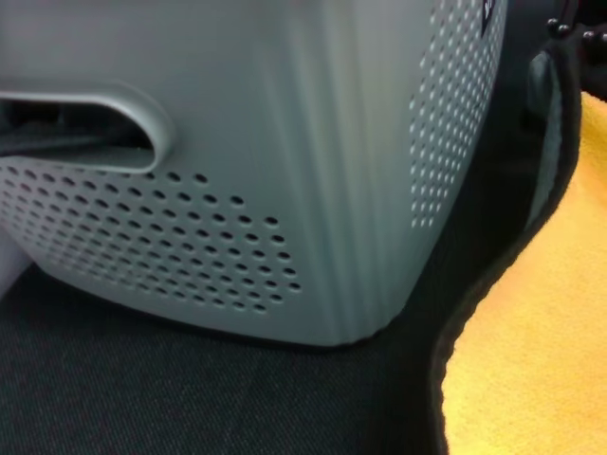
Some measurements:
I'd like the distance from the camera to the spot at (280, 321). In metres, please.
0.267 metres
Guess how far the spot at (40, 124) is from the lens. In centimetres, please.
20.0 centimetres
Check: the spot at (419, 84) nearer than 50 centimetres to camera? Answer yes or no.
Yes
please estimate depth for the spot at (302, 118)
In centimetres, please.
17.3 centimetres
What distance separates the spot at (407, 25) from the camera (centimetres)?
18.6 centimetres
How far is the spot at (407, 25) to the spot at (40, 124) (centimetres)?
12.7 centimetres
